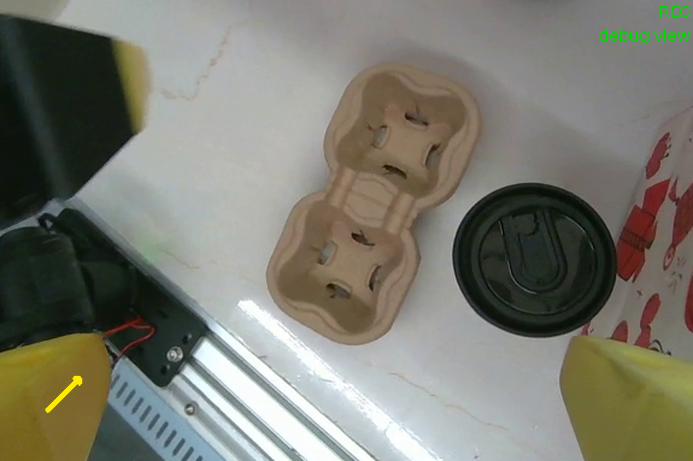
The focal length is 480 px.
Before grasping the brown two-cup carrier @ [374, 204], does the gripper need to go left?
No
